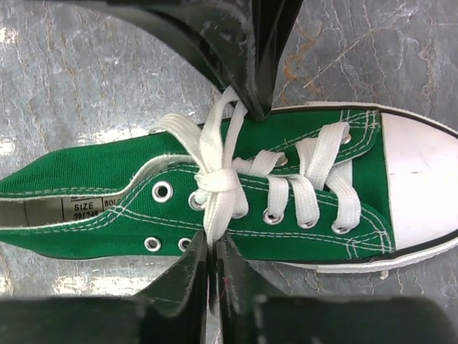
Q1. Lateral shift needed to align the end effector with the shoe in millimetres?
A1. right: 81 mm

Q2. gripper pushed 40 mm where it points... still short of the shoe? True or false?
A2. false

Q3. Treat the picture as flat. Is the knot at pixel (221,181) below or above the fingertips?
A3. above

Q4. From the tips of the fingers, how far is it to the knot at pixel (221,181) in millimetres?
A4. 38 mm

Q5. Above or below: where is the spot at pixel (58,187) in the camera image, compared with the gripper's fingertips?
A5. above

